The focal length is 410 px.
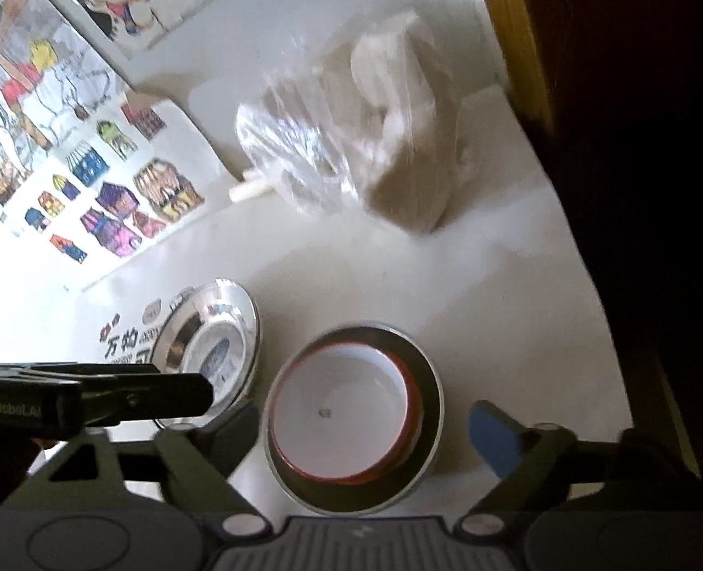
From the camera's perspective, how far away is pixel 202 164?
1.602 feet

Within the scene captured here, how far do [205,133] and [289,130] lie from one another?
0.640 feet

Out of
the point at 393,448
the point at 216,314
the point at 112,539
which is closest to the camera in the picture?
the point at 112,539

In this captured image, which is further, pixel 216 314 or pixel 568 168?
pixel 216 314

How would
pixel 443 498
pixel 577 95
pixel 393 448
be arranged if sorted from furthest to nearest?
pixel 577 95 > pixel 443 498 > pixel 393 448

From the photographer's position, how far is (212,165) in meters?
0.490

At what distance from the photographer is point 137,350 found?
47.9 centimetres

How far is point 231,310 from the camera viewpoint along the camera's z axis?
1.273ft

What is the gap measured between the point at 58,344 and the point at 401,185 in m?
0.711

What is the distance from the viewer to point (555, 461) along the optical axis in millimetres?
71

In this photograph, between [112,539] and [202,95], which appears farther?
[202,95]

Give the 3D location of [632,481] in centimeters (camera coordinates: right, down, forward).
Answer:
(5.3, 3.6, 5.7)

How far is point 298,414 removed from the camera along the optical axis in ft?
0.835

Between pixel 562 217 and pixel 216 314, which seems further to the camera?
pixel 216 314

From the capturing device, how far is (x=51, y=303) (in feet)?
2.266

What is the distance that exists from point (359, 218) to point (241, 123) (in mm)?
149

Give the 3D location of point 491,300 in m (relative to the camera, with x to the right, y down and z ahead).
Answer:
(0.102, 0.011, 0.285)

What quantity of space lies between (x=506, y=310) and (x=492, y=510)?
23.5 centimetres

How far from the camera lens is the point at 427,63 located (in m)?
0.293

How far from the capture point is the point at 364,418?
0.245 metres

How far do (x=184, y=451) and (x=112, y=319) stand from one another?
0.584 meters

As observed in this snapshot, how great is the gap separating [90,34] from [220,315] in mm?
359

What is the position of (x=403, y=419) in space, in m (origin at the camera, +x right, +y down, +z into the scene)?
(0.028, 0.073, 0.210)
